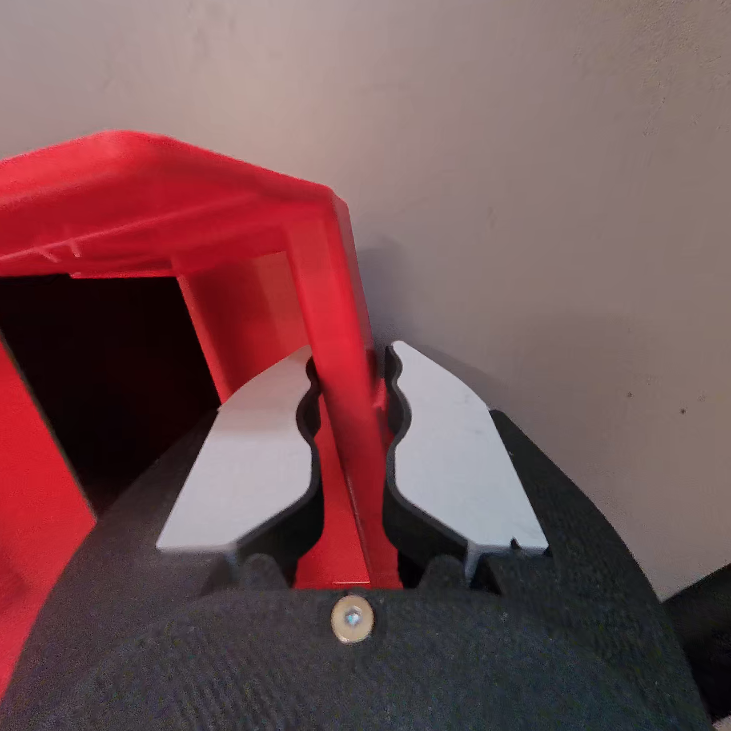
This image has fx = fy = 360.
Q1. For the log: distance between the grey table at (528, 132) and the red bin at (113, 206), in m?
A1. approx. 0.13 metres

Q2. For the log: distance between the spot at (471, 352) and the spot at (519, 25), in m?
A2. approx. 0.11 metres

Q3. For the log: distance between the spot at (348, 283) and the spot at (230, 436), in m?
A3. approx. 0.05 metres

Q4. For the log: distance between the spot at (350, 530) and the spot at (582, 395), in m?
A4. approx. 0.13 metres

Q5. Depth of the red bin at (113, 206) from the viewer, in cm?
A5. approx. 7 centimetres

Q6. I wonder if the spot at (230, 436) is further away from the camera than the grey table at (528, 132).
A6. no

